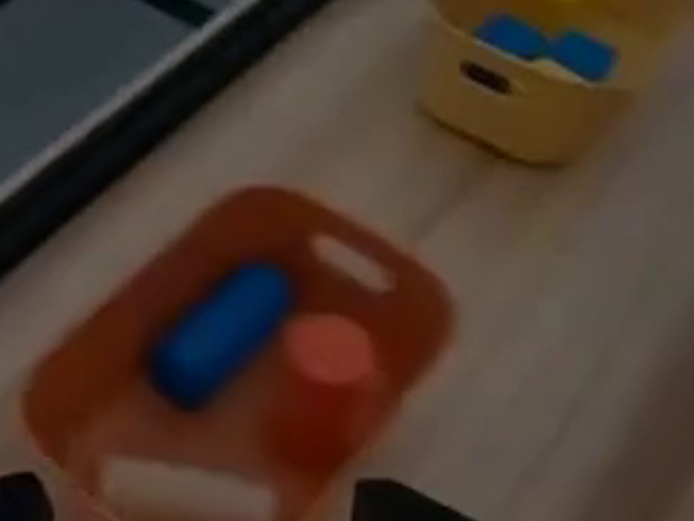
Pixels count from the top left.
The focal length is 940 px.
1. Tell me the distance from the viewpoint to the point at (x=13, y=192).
Roughly 40.8 centimeters from the viewpoint.
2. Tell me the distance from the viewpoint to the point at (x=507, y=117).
Roughly 49.0 centimeters from the viewpoint.
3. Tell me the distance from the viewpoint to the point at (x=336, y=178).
Roughly 47.6 centimeters from the viewpoint.
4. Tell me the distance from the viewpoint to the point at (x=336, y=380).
Roughly 32.2 centimeters from the viewpoint.
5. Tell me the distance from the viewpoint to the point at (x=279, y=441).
Roughly 35.8 centimeters from the viewpoint.
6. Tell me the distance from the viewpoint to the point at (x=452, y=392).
Roughly 40.5 centimeters from the viewpoint.
